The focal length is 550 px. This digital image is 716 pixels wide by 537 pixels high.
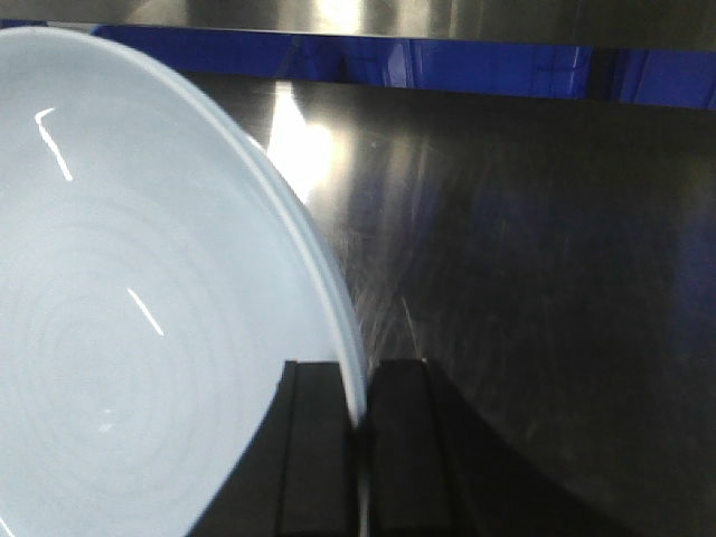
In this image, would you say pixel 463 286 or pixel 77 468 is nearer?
pixel 77 468

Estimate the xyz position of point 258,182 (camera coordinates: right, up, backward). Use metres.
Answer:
(-0.022, 0.014, -0.119)

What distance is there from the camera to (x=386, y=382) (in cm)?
10.3

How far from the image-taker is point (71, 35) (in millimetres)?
126

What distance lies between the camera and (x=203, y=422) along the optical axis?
0.516 feet

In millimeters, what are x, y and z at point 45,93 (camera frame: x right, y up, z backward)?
(-83, 41, -146)

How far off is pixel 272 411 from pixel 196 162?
7.2cm

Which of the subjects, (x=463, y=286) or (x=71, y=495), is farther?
(x=463, y=286)

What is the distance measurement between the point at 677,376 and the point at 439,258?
13.8cm

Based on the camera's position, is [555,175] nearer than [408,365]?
No

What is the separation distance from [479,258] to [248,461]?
0.27 m

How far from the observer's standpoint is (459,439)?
0.276 feet

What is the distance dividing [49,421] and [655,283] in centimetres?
29.0

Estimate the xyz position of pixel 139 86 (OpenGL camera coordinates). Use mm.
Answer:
(-51, 38, -129)

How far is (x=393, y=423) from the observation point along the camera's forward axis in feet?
0.30

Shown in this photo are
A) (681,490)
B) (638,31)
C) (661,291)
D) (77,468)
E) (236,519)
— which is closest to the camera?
(236,519)

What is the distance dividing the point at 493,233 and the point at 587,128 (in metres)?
0.11

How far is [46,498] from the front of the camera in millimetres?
174

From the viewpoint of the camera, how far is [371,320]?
325 millimetres

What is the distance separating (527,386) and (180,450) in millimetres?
183

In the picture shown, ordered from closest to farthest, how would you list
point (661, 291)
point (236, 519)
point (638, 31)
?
point (236, 519) < point (661, 291) < point (638, 31)

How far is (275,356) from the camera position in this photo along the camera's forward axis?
145 mm

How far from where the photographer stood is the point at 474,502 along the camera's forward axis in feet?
0.23
